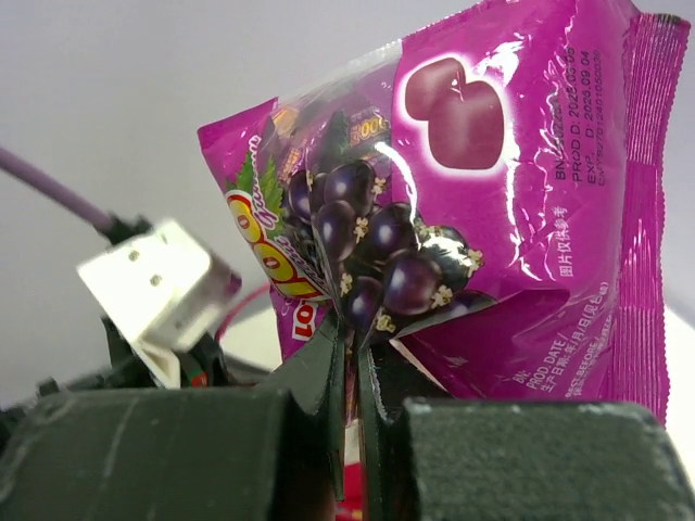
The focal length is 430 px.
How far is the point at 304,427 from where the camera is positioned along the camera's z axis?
44 mm

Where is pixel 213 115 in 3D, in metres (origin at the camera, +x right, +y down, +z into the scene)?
(-0.150, -0.159, 0.445)

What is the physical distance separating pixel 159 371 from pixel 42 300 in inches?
16.30

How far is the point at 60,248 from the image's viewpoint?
453 millimetres

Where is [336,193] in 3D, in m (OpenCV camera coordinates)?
(-0.005, -0.017, 0.101)

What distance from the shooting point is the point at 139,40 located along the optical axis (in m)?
0.366

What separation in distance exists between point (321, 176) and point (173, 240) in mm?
101

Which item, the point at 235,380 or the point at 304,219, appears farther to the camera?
the point at 235,380

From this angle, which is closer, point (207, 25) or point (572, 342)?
point (572, 342)

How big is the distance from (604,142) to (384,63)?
2.17 inches

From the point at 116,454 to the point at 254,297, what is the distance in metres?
0.666

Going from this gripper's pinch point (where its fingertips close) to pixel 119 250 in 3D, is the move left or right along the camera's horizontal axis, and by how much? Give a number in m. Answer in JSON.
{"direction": "left", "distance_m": 0.099}

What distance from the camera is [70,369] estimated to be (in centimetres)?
57.6

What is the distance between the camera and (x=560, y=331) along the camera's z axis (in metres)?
0.098

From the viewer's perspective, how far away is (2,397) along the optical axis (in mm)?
553

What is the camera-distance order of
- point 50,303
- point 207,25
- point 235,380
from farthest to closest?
point 50,303
point 207,25
point 235,380

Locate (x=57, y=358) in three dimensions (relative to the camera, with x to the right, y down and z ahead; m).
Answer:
(-0.391, 0.119, 0.551)

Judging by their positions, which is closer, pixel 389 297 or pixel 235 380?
pixel 389 297

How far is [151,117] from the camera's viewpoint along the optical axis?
0.413 meters

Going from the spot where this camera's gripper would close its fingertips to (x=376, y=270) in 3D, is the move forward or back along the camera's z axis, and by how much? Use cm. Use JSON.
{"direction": "back", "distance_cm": 5.3}

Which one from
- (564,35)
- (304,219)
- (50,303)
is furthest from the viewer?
(50,303)

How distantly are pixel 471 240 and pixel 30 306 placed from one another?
1.824 feet

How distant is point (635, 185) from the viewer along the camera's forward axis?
123 mm

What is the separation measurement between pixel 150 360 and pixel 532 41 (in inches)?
6.73

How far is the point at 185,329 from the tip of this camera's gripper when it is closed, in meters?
0.076

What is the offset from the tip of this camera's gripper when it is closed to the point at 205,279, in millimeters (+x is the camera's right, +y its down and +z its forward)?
(-60, -13, 26)

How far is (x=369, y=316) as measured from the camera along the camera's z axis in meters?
0.097
